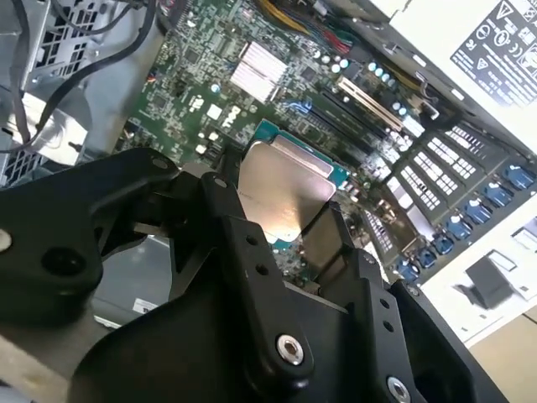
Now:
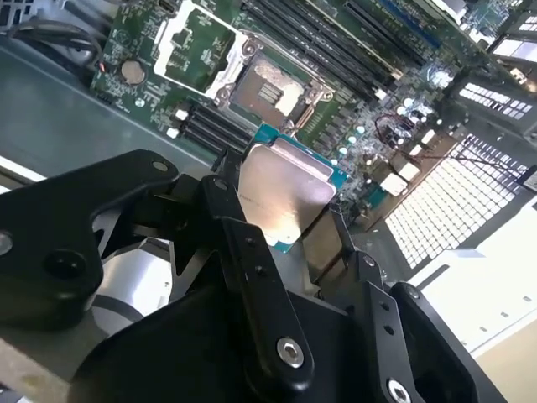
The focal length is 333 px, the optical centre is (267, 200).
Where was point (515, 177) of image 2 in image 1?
hidden
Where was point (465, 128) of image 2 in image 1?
[367, 236]
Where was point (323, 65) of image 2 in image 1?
hidden
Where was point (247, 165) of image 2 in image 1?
moved
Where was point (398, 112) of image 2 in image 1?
hidden
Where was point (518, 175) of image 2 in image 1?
hidden
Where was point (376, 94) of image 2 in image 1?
hidden
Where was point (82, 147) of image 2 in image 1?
hidden
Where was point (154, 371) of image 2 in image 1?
on the gripper
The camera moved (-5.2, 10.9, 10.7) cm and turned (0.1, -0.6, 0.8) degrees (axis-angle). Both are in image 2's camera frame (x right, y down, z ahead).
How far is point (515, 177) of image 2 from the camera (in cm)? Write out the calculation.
Same point in image 1: hidden, so can't triangulate
Estimated depth ≈ 23.1 cm
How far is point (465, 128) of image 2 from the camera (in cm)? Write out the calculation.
Same point in image 1: (367, 236)
Lens distortion: small
With the camera's turn undone = (367, 236) rotated by (-0.1, 0.6, -0.8) degrees = (371, 235)
Disparity in y = 235 - 128 = 107 px
Pixels from centre = 235 - 200 = 35 px
Depth = (focal length × move down - pixels from centre × move ahead) / disparity = (333 × 10.9 - 35 × 10.7) / 107 = (3629.7 - 374.5) / 107 = 3255.2 / 107 = 30.4 cm
